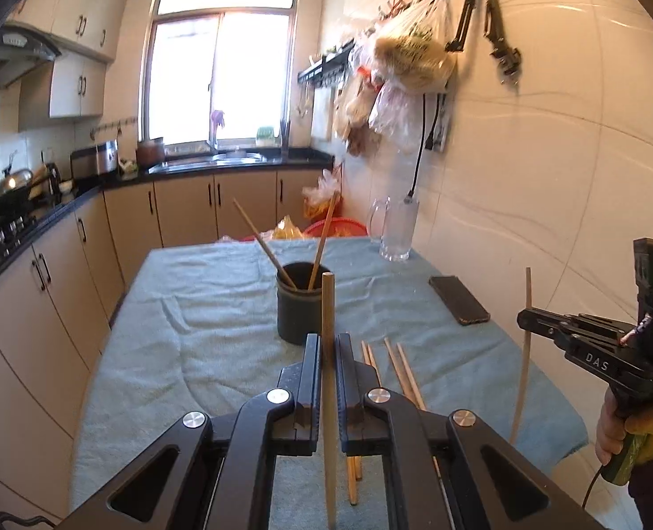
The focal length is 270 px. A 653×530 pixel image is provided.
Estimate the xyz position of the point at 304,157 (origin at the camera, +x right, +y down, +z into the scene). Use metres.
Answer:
(-0.152, -0.735, 1.761)

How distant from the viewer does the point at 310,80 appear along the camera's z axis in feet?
5.226

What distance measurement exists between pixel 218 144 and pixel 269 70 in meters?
0.706

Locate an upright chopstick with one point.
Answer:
(327, 312)

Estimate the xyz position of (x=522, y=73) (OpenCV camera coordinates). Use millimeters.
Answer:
(445, -442, 385)

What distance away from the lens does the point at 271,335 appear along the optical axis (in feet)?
1.342

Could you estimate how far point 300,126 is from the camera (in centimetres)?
185.3

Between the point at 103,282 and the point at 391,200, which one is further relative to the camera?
the point at 103,282

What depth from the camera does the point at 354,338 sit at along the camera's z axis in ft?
1.382

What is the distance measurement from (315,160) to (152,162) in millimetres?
1126

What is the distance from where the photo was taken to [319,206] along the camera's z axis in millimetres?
1437

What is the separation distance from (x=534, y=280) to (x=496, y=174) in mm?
270

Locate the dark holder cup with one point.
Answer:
(298, 306)

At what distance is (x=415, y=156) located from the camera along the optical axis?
0.839 metres

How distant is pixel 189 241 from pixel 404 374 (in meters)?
1.534

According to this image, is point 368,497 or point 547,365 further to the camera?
point 547,365

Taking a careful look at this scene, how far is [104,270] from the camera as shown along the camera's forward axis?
1.212m

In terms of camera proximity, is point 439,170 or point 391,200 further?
point 439,170

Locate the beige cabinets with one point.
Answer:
(41, 308)

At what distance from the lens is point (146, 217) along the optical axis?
1355mm
